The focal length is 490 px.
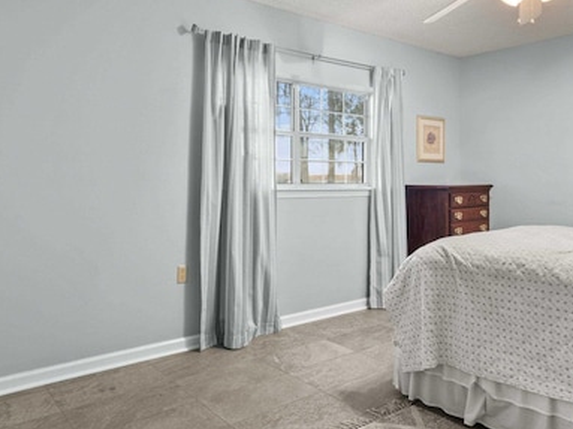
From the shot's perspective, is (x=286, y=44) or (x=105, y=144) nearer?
(x=105, y=144)

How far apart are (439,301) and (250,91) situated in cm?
190

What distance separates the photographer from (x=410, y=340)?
2.47 meters

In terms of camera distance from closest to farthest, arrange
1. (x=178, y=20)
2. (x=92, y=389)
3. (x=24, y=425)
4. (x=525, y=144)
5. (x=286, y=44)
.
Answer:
1. (x=24, y=425)
2. (x=92, y=389)
3. (x=178, y=20)
4. (x=286, y=44)
5. (x=525, y=144)

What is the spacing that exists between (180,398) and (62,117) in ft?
5.55

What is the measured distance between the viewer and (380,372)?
293cm

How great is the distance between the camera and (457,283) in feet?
7.82

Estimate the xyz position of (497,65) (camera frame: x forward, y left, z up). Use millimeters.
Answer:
(5021, -2143, 1536)

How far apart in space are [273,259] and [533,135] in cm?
297

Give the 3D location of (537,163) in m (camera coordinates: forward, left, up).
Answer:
(4.80, -2.40, 0.50)

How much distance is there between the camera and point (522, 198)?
4.94 m

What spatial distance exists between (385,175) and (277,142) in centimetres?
113

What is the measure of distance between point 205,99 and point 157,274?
1206mm

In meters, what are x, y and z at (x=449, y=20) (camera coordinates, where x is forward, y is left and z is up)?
(4.03, -1.34, 1.62)

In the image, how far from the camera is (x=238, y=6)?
3.44m

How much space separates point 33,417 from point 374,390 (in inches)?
67.6

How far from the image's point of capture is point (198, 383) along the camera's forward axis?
2.74 metres

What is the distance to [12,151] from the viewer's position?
2.55 meters

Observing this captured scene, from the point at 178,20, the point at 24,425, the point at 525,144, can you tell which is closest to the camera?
the point at 24,425

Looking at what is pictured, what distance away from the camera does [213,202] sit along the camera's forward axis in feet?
10.7

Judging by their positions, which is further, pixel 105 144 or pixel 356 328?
pixel 356 328

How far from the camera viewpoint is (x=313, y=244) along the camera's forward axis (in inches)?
158

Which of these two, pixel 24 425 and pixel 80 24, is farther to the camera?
pixel 80 24
